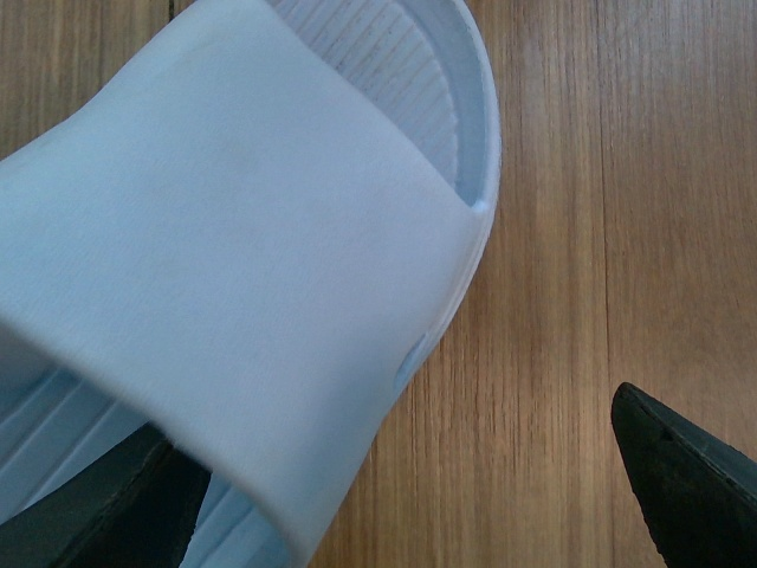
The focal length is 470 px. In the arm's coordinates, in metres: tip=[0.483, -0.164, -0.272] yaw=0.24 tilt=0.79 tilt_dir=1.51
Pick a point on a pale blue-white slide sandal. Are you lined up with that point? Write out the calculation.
Pale blue-white slide sandal: pixel (243, 241)
Going straight down, the gripper lands at: (414, 395)
Offset right in the picture ≈ -0.038 m
Offset up in the picture ≈ 0.025 m
Picture right, in the arm's axes = (cos(yaw), sin(yaw)) = (cos(0.24), sin(0.24)) = (0.971, 0.238)
Picture up, in the arm's axes = (-sin(yaw), cos(yaw)) = (-0.238, 0.971)
Move = offset right * picture right + offset up * picture up = -0.038 * (0.971, 0.238) + 0.025 * (-0.238, 0.971) = (-0.043, 0.015) m
Goal = tip + move = (0.483, -0.164) + (-0.043, 0.015) = (0.440, -0.149) m
Distance to move = sqrt((-0.043)^2 + 0.015^2) = 0.046 m
Lined up (within 0.02 m)? 0.046 >= 0.02, so no
